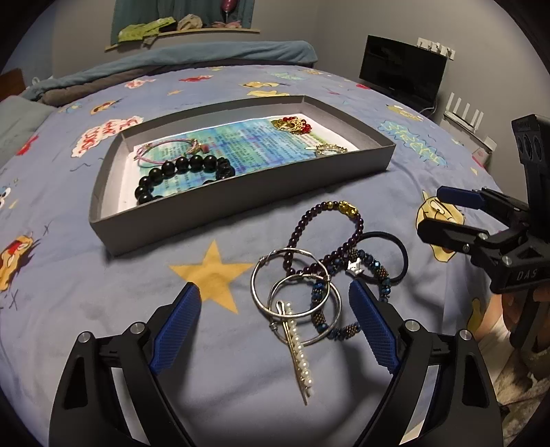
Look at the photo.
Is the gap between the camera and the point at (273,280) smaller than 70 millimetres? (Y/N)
N

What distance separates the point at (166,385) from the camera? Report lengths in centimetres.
The point at (166,385) appears at a camera distance of 8.2 centimetres.

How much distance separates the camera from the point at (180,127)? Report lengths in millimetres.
The point at (180,127) has a depth from the camera of 250 millimetres.

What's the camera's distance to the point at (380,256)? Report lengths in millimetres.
From the lens, the point at (380,256) is about 148 millimetres away.

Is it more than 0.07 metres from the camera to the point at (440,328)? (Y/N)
Y

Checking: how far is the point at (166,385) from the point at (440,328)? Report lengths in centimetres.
The vector from the point at (166,385) to the point at (440,328) has a length of 19.2 centimetres.

